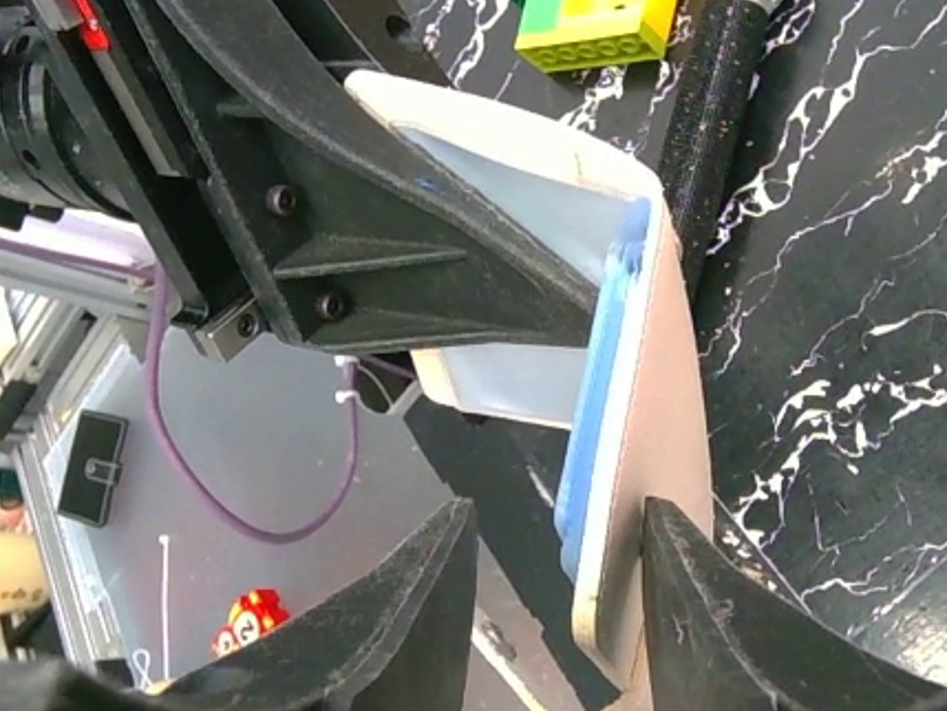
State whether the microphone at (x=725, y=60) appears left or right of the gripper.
right
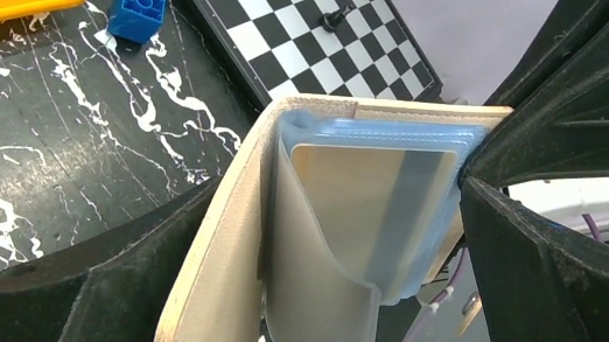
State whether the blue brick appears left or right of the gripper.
left
